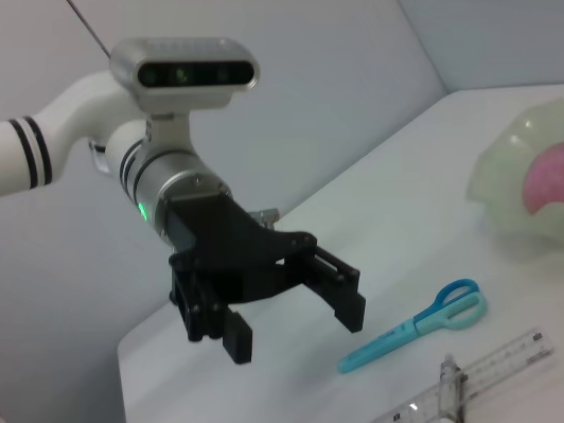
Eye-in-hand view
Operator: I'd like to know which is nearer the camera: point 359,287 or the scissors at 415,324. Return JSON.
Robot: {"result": "scissors at 415,324"}
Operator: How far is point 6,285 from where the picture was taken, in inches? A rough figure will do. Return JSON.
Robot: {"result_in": 32}
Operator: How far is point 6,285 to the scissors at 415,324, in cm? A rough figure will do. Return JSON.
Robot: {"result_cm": 57}
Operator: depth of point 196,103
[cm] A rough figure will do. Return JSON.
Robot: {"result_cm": 46}
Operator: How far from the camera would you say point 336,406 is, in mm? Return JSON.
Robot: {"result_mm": 462}
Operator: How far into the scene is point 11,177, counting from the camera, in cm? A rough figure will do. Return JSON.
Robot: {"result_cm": 50}
